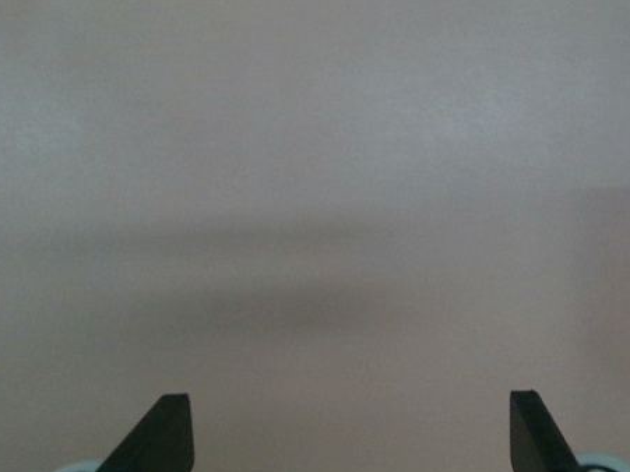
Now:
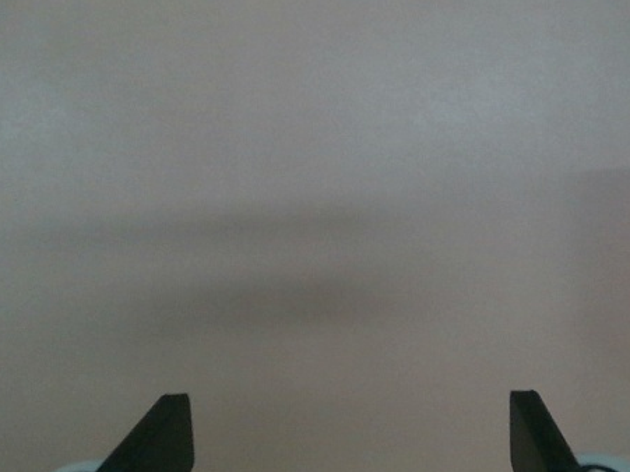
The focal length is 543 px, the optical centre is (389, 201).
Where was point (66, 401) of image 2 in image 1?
[70, 410]
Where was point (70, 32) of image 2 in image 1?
[84, 45]
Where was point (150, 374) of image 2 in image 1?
[154, 385]
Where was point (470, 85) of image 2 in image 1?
[477, 102]
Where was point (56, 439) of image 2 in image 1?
[59, 448]
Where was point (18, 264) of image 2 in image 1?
[26, 273]
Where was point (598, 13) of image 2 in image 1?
[604, 33]
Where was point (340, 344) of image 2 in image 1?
[344, 357]
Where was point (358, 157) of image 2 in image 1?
[365, 171]
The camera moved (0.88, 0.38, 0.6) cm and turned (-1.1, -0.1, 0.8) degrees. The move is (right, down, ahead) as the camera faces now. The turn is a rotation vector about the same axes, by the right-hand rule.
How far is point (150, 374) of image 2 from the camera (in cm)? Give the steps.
In image 1: (154, 385)
Lens distortion: small
Corrected for the turn = (154, 385) rotated by (1.1, 0.1, -0.8) degrees = (159, 377)
Shift in x = 159 - 150 = 9 px, too small to triangulate
Depth by eye ≈ 60.1 cm
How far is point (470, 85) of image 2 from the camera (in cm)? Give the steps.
In image 1: (477, 102)
Lens distortion: small
Corrected for the turn = (477, 102) rotated by (1.1, 0.1, -0.8) degrees = (477, 90)
Shift in x = 477 - 470 = 7 px, too small to triangulate
Depth by eye ≈ 58.0 cm
